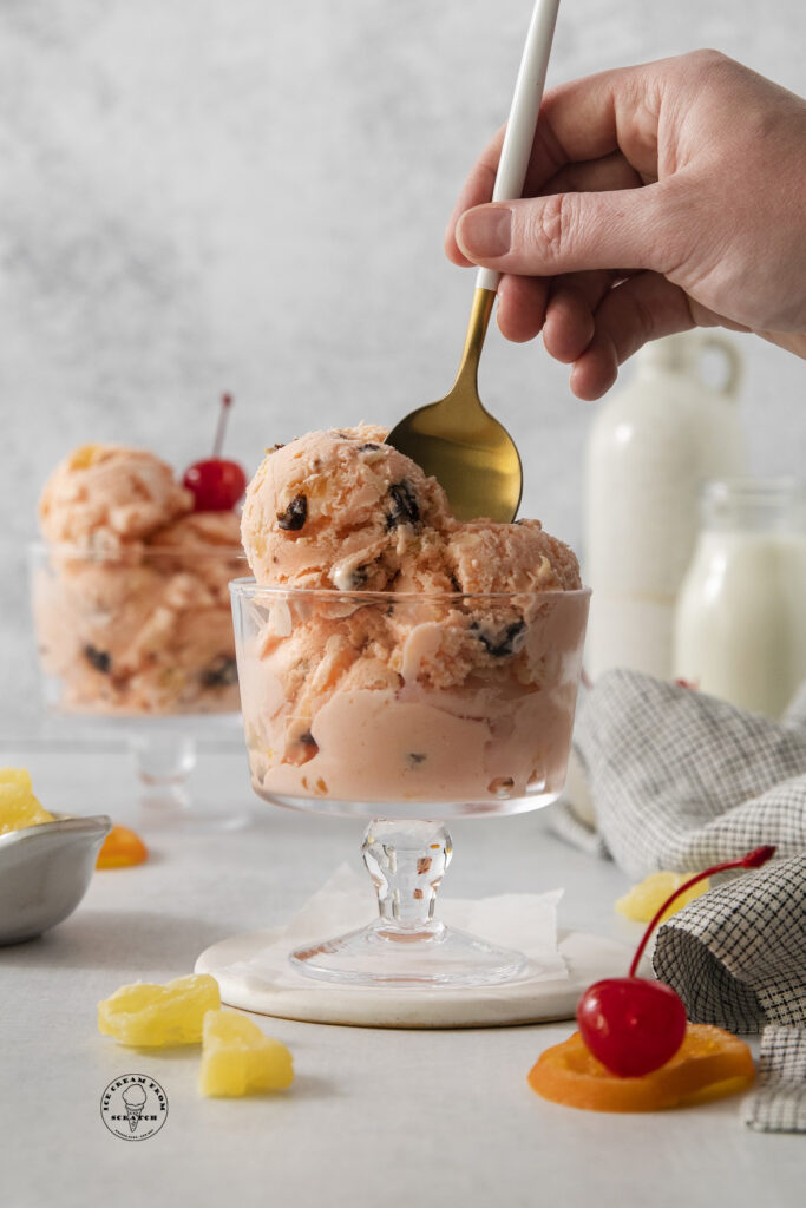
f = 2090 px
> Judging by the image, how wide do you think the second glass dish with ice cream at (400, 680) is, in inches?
3.5
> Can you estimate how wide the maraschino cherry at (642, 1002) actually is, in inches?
0.9
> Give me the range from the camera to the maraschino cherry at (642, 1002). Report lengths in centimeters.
50.4
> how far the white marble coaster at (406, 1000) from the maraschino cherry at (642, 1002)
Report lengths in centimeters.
7.6
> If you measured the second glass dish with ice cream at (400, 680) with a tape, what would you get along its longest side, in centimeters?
14.9
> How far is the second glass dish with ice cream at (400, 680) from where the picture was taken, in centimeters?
54.4
